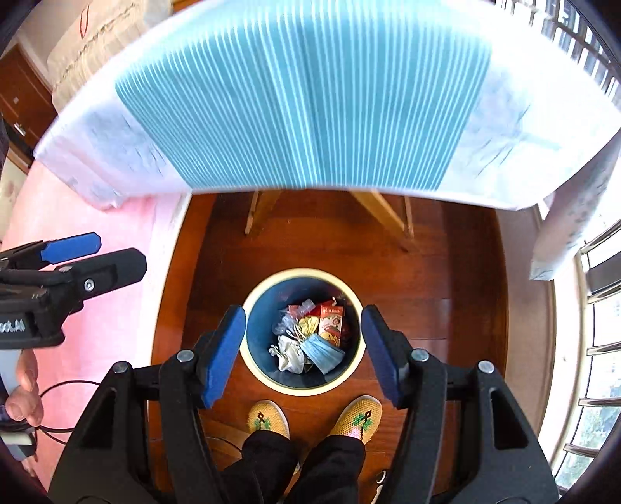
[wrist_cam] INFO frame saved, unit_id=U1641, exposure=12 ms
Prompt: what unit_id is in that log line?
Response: The unit_id is U1641.

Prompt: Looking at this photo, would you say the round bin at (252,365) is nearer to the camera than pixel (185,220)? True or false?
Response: true

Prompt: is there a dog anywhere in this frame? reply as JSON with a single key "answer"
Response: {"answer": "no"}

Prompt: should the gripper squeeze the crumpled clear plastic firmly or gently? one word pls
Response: Gently

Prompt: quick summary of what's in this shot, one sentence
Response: A black gripper with blue-padded fingers is held over a round bin of rubbish on a dark wood floor, with a person's yellow shoes below it and a striped teal cloth draped above.

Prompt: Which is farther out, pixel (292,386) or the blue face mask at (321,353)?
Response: blue face mask at (321,353)

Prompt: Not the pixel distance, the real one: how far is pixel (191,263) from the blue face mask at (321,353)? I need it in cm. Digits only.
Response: 41.2

